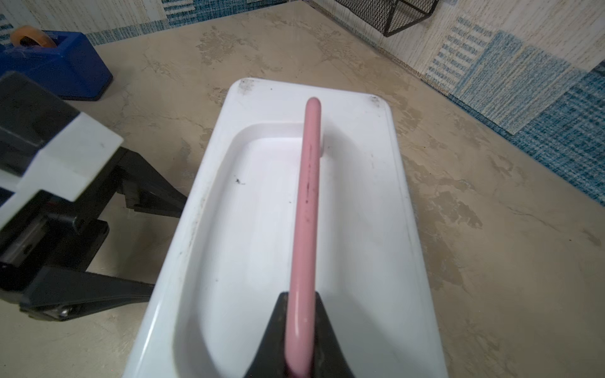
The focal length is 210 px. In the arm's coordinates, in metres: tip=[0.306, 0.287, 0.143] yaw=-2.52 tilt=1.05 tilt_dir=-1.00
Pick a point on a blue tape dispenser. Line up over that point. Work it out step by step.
Blue tape dispenser: pixel (55, 65)
Where the gripper would land: (296, 308)
Offset right in the image ≈ -0.315 m
Offset up in the image ≈ 0.276 m
Image right, in the arm's axes = (cos(yaw), sin(yaw)) = (cos(-2.52), sin(-2.52)) = (-0.813, -0.582)
Image up, in the arm's axes = (-sin(yaw), cos(yaw)) = (0.582, -0.813)
Move = offset right · image right + offset up · image up = -0.315 · (-0.813, -0.582) + 0.276 · (0.582, -0.813) = (0.417, -0.041) m
Goal = tip + move = (0.306, 0.287) + (0.417, -0.041) = (0.723, 0.246) m
Length of the move = √(0.417² + (-0.041)²) = 0.419 m
Already lined up (within 0.02 m)? 0.419 ≥ 0.02, so no
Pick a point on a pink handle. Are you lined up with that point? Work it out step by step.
Pink handle: pixel (308, 196)
Where the gripper would land: (296, 308)
Offset right in the image ≈ 0.001 m
Offset up in the image ≈ 0.035 m
Image right, in the arm's axes = (cos(yaw), sin(yaw)) = (cos(-2.52), sin(-2.52)) = (-0.813, -0.582)
Image up, in the arm's axes = (-sin(yaw), cos(yaw)) = (0.582, -0.813)
Move = offset right · image right + offset up · image up = 0.001 · (-0.813, -0.582) + 0.035 · (0.582, -0.813) = (0.020, -0.029) m
Goal = tip + move = (0.306, 0.287) + (0.020, -0.029) = (0.326, 0.258) m
Length of the move = √(0.020² + (-0.029)²) = 0.035 m
Lined up (within 0.02 m)? 0.035 ≥ 0.02, so no
